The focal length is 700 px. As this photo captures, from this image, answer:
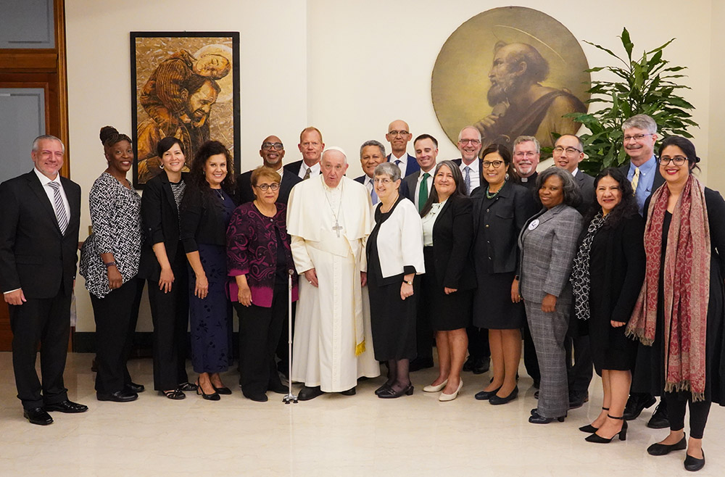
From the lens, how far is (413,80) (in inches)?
262

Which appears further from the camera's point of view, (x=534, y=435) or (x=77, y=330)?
(x=77, y=330)

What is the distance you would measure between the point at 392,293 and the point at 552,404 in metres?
1.25

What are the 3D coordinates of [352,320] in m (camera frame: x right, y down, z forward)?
(-0.07, 0.57, 4.86)

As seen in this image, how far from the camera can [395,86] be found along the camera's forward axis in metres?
6.66

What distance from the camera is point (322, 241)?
4801mm

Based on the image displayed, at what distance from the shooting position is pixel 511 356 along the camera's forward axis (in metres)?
4.65

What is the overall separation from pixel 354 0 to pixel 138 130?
2354 millimetres

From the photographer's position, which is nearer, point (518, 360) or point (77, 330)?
point (518, 360)

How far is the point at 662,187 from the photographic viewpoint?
3656 millimetres

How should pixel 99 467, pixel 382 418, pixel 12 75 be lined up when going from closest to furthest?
pixel 99 467, pixel 382 418, pixel 12 75

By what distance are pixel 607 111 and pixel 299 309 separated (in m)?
3.33

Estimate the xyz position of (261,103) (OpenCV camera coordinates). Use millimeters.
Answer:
(-906, -1211, 6230)

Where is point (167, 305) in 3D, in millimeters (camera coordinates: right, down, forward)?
(-1342, 461, 4777)

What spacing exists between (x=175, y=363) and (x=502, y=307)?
2.30 metres

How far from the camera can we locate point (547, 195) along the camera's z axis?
13.7 feet

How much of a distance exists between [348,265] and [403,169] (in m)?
1.43

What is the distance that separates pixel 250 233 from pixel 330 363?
1.05 meters

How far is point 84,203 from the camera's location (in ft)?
20.5

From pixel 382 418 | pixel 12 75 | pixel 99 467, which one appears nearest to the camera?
pixel 99 467

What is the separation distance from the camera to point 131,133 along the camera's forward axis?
617 centimetres

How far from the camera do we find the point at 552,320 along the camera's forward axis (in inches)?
166
